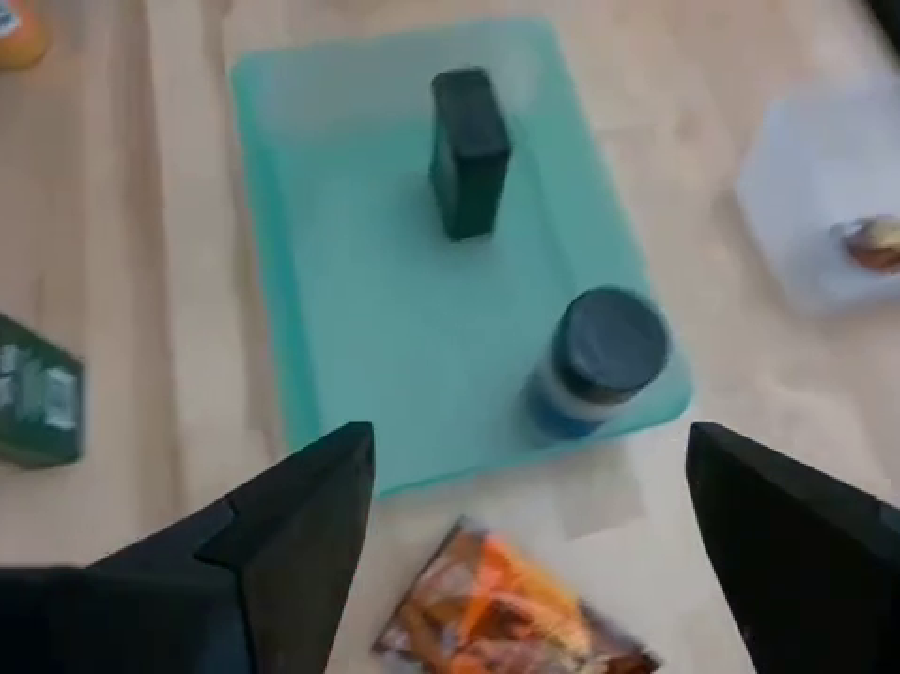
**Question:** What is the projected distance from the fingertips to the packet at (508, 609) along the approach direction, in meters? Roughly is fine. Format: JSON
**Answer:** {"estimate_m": 0.13}

